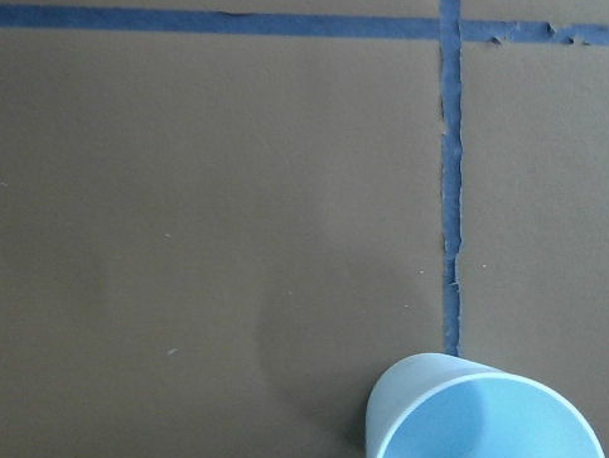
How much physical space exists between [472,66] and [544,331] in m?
0.126

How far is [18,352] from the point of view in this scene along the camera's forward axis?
0.845ft

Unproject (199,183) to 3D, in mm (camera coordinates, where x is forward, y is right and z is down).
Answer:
(260, -46, -20)

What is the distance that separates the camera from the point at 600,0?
26.6 centimetres

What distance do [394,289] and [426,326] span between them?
2.2 cm

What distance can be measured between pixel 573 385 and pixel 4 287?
25.6 cm

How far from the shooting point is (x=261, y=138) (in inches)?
10.26

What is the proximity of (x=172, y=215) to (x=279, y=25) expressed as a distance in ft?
0.317

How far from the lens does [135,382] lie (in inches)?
10.21

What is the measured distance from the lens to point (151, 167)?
259mm

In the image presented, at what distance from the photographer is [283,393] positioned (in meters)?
0.261

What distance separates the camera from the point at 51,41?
0.257 metres

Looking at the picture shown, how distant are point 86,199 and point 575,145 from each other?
22.2 centimetres

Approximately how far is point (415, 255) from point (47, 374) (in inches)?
6.58

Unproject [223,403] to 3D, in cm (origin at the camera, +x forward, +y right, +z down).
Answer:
(26.0, -3.5, 7.6)

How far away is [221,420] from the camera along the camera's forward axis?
26.0 centimetres

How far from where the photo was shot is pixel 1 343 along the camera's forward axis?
10.13 inches

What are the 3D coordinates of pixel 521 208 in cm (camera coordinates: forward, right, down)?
(26.5, 10.0, -0.9)
